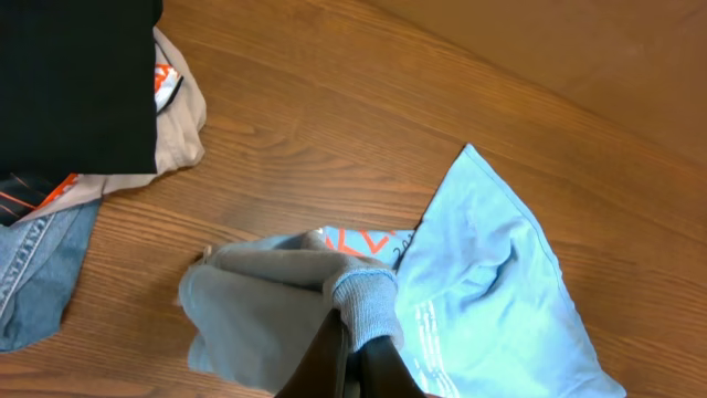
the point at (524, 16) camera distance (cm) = 49.7
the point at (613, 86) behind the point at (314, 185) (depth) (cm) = 14.8
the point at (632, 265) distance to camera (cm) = 58.8
